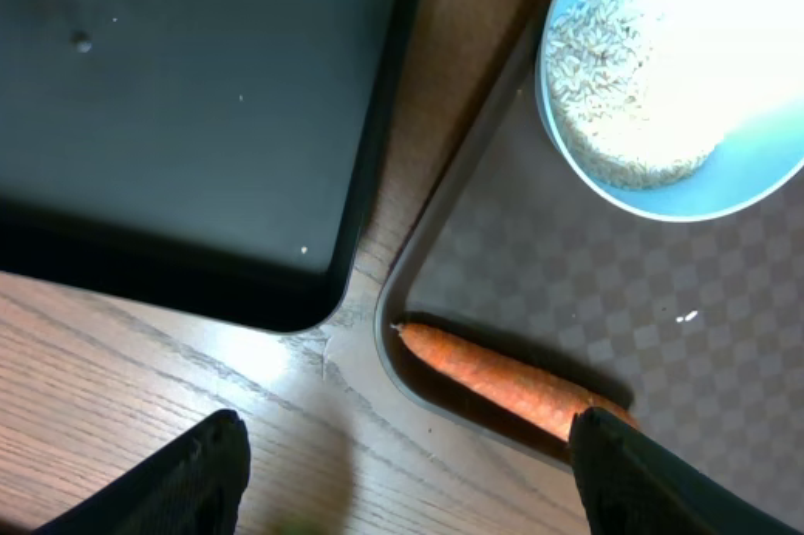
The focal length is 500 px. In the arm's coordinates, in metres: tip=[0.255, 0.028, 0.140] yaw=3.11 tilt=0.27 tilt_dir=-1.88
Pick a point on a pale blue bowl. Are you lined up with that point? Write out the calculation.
Pale blue bowl: at (792, 79)
Spot straight below the gripper: (380, 265)
Gap right in the image ≈ 0.165 m
Gap up in the image ≈ 0.084 m
Image right, in the arm's axes = (cos(yaw), sin(yaw)) = (cos(3.11), sin(3.11)) = (-1.000, 0.032)
Image up, in the arm's axes = (-sin(yaw), cos(yaw)) = (-0.032, -1.000)
Move = gap right * image right + gap up * image up = 0.165 * (-1.000, 0.032) + 0.084 * (-0.032, -1.000) = (-0.168, -0.079) m
Goal = tip + move = (0.255, 0.028) + (-0.168, -0.079) = (0.087, -0.051) m
Length of the move = sqrt((-0.168)^2 + (-0.079)^2) = 0.186 m
Lined up (within 0.02 m)? 0.186 >= 0.02, so no
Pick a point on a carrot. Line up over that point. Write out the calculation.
Carrot: at (545, 398)
Spot straight below the gripper: (380, 265)
Gap right in the image ≈ 0.076 m
Gap up in the image ≈ -0.058 m
Image right, in the arm's axes = (cos(yaw), sin(yaw)) = (cos(3.11), sin(3.11)) = (-1.000, 0.032)
Image up, in the arm's axes = (-sin(yaw), cos(yaw)) = (-0.032, -1.000)
Move = gap right * image right + gap up * image up = 0.076 * (-1.000, 0.032) + (-0.058) * (-0.032, -1.000) = (-0.074, 0.060) m
Goal = tip + move = (0.255, 0.028) + (-0.074, 0.060) = (0.181, 0.088) m
Length of the move = sqrt((-0.074)^2 + 0.060^2) = 0.095 m
Lined up before the move (within 0.02 m)? 0.095 >= 0.02, so no
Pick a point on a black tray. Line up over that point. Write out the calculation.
Black tray: at (149, 116)
Spot straight below the gripper: (380, 265)
Gap right in the image ≈ -0.101 m
Gap up in the image ≈ 0.069 m
Image right, in the arm's axes = (cos(yaw), sin(yaw)) = (cos(3.11), sin(3.11)) = (-1.000, 0.032)
Image up, in the arm's axes = (-sin(yaw), cos(yaw)) = (-0.032, -1.000)
Move = gap right * image right + gap up * image up = -0.101 * (-1.000, 0.032) + 0.069 * (-0.032, -1.000) = (0.099, -0.072) m
Goal = tip + move = (0.255, 0.028) + (0.099, -0.072) = (0.354, -0.044) m
Length of the move = sqrt(0.099^2 + (-0.072)^2) = 0.122 m
Lined up before the move (within 0.02 m)? 0.122 >= 0.02, so no
